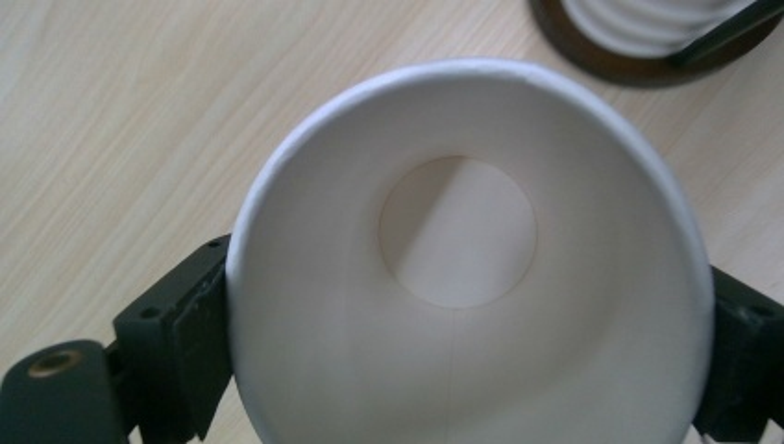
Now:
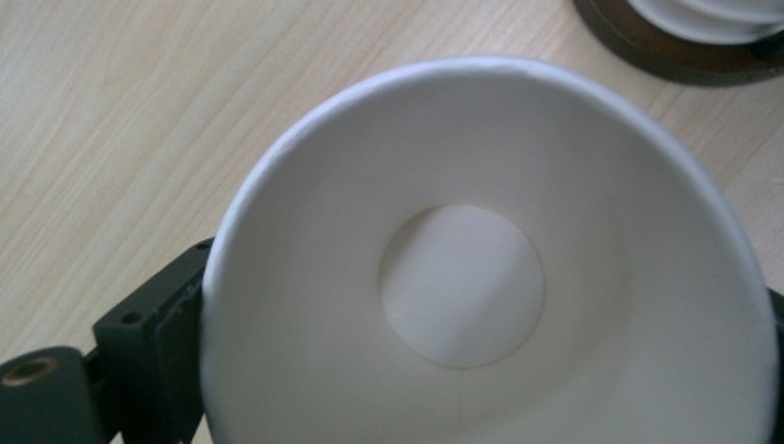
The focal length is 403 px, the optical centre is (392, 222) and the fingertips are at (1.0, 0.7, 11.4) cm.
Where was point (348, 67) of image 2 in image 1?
[351, 70]
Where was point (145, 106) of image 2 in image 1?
[173, 101]
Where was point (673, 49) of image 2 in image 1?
[610, 60]
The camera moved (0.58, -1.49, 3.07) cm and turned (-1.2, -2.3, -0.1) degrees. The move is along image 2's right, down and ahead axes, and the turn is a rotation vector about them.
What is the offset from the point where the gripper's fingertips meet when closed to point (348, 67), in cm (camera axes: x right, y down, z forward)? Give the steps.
Match in image 1: (351, 70)
Lens distortion: small
Corrected for the turn = (351, 70) rotated by (1.2, 2.3, 0.1) degrees = (367, 61)
Parallax in x = 367 - 348 = 19 px
Pixels from centre = 367 - 392 = -25 px
Depth = (focal length · move right - pixels from centre · move ahead) / parallax = (403 · 0.58 - (-25) · 3.07) / 19 = (233.74 - (-76.75)) / 19 = 310.49 / 19 = 16.3 cm
Right of the camera = (x - centre x) · depth / focal length = (348 - 392) · 16.3 / 403 = -1.8 cm
Down from the camera = (y - centre y) · depth / focal length = (67 - 222) · 16.3 / 403 = -6.3 cm
From the fingertips = (right, down, depth) - fingertips = (-1.8, -6.3, 16.3) - (1.0, 0.7, 11.4) = (-2.8, -7.0, 4.9) cm
Between the fingers? no
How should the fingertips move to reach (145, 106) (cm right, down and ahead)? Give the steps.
Match in image 1: (173, 101)
Lens distortion: small
Corrected for the turn = (173, 101) rotated by (1.2, 2.3, 0.1) degrees = (192, 94)
Parallax in x = 192 - 145 = 47 px
Pixels from centre = 192 - 392 = -200 px
Depth = (focal length · move right - pixels from centre · move ahead) / parallax = (403 · 0.58 - (-200) · 3.07) / 47 = (233.74 - (-614)) / 47 = 847.74 / 47 = 18.0 cm
Right of the camera ≈ -11.2 cm
Down from the camera ≈ -5.2 cm
From the fingertips = (right, down, depth) - fingertips = (-11.2, -5.2, 18.0) - (1.0, 0.7, 11.4) = (-12.2, -5.9, 6.6) cm
Between the fingers? no
